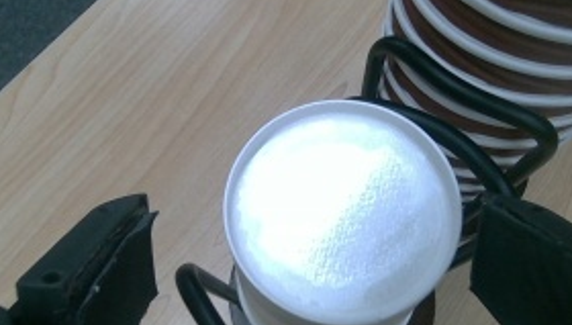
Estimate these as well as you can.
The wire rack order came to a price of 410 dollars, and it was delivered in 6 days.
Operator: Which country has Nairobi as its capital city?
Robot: Kenya
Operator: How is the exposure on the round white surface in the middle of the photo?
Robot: Very bright, partly overexposed
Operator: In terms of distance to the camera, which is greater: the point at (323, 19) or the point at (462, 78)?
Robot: point at (323, 19)
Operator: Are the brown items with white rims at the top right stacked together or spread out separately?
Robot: They are stacked together.
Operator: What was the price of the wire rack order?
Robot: The wire rack order cost 410 dollars.
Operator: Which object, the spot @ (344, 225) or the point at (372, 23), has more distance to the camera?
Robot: point at (372, 23)
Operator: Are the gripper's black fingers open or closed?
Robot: The gripper is open, with its fingers spread apart.
